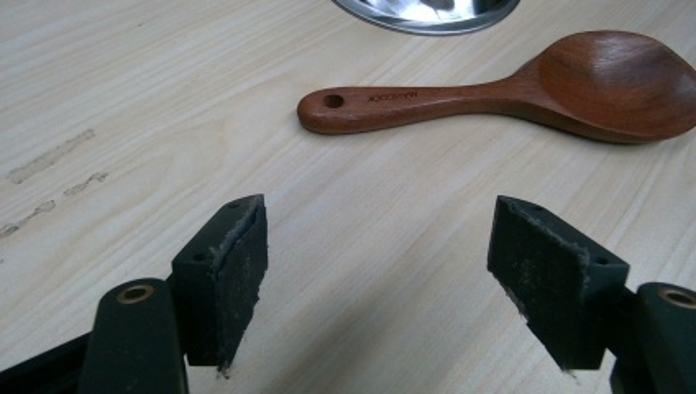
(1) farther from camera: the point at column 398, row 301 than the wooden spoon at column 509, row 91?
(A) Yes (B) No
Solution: B
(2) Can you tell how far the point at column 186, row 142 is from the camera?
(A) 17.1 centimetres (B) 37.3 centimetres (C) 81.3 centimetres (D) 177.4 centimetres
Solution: A
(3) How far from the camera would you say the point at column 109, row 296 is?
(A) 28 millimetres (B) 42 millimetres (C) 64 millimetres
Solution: C
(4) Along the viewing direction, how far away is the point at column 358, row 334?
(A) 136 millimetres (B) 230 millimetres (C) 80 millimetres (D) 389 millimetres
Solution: A
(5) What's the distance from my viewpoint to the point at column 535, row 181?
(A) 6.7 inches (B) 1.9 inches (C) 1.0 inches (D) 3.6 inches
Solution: A
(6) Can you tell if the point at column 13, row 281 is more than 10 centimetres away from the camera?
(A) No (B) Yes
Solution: B
